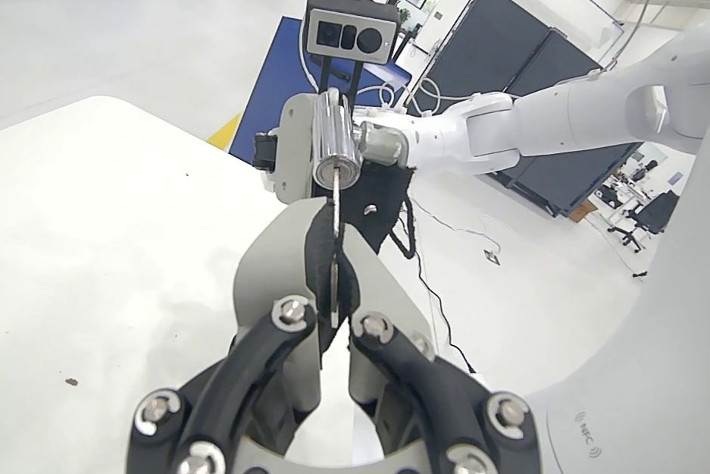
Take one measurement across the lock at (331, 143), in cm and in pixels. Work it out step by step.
Physical size ≈ 1.8 cm
Endpoints: (311, 143), (355, 143)
Size in pixels = 355 − 311 = 44 px
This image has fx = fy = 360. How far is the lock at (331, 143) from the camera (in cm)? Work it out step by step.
Distance from the camera = focal length × physical size ÷ size in pixels = 360 × 1.8 ÷ 44 = 14.7 cm
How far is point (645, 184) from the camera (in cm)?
481.3
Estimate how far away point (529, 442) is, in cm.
6.8
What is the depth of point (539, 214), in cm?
407.8
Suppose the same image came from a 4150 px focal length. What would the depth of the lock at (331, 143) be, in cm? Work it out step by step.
Distance from the camera = focal length × physical size ÷ size in pixels = 4150 × 1.8 ÷ 44 = 169.8 cm
